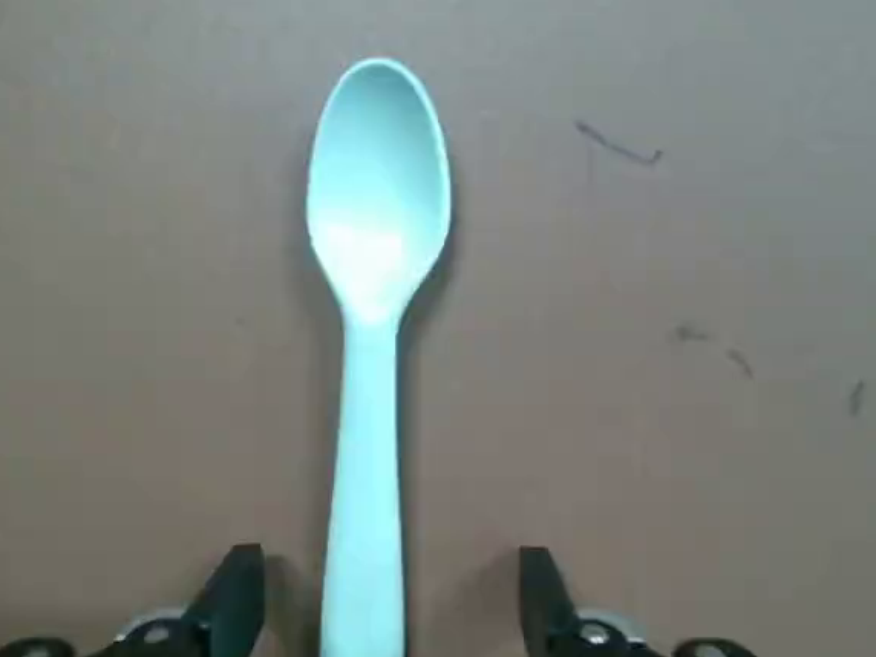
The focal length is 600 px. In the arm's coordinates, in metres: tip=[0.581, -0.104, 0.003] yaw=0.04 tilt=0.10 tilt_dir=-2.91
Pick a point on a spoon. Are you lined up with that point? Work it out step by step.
Spoon: pixel (380, 164)
Going straight down, the gripper lands at: (395, 565)
Offset right in the picture: about 0.000 m
Offset up in the picture: about 0.101 m
Picture right, in the arm's axes = (cos(yaw), sin(yaw)) = (cos(0.04), sin(0.04)) = (0.999, 0.040)
Picture up, in the arm's axes = (-sin(yaw), cos(yaw)) = (-0.040, 0.999)
Move = offset right * picture right + offset up * picture up = 0.000 * (0.999, 0.040) + 0.101 * (-0.040, 0.999) = (-0.004, 0.101) m
Target = tip + move = (0.581, -0.104) + (-0.004, 0.101) = (0.577, -0.003) m
Length of the move = sqrt((-0.004)^2 + 0.101^2) = 0.101 m
Lined up (within 0.02 m)? 0.101 >= 0.02, so no
